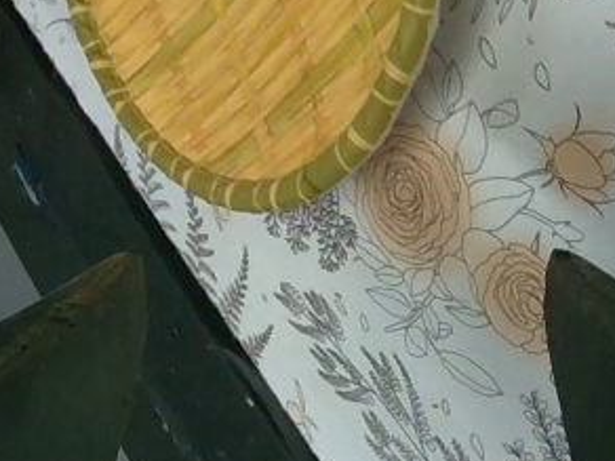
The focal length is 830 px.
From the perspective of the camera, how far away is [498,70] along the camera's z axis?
18.5 centimetres

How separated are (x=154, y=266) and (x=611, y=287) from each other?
9.95 inches

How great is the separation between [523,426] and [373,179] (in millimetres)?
75

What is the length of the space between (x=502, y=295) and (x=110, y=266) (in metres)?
0.104

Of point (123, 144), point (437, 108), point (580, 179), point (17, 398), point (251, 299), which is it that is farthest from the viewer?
point (123, 144)

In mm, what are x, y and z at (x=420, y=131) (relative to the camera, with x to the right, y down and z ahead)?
(29, -25, 209)

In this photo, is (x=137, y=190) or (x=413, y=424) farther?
(x=137, y=190)

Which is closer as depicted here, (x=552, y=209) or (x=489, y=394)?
(x=552, y=209)

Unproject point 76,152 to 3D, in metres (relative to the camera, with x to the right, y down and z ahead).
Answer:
(-0.104, -0.036, 0.377)

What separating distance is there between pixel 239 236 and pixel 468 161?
0.357 ft

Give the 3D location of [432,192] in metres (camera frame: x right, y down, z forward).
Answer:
(0.032, -0.010, 0.211)

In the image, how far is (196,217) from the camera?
304 millimetres

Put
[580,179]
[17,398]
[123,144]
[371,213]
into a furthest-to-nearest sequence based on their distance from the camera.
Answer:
1. [123,144]
2. [371,213]
3. [580,179]
4. [17,398]

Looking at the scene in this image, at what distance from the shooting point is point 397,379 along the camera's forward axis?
24.1 centimetres

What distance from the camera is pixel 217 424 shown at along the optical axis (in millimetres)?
338

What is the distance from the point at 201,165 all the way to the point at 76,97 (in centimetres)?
13.6

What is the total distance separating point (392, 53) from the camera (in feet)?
0.576

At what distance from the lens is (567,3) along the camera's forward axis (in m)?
0.166

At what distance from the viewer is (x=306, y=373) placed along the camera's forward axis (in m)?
0.275

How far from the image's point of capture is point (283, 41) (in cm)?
22.3

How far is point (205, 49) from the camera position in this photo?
0.251 meters

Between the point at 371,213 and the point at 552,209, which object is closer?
the point at 552,209

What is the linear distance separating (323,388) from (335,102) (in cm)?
10.5
